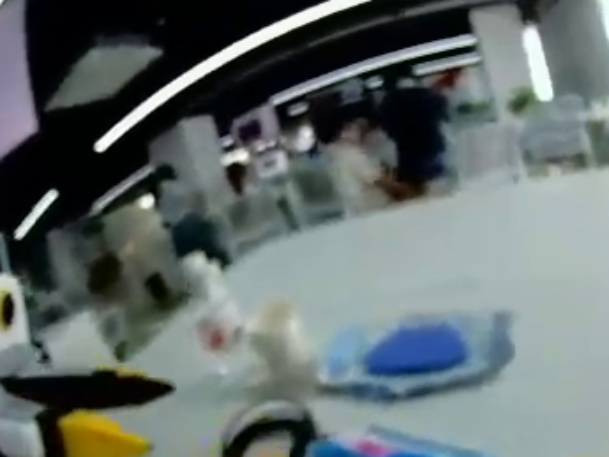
**Question:** depth of the coil at (262, 431)
No need to be exact. Spell it out.
**Answer:** One foot.

**Question:** The spot at (579, 27) vs the spot at (447, 343): how much deeper into the scene is the first? No need to be exact. Spell it out.
**Answer:** Ten feet.

**Question:** Has the spot at (218, 159) got more than 50 feet of space between it and the camera?
**Answer:** No.

**Question:** How far does the camera sit from the spot at (496, 85)? No need to be exact. Spell it out.
**Answer:** Sixteen feet.

**Question:** What is the distance between the spot at (579, 27) and the coil at (262, 431), measured point to point? No need to be exact. Spell it out.
**Answer:** Eighteen feet.

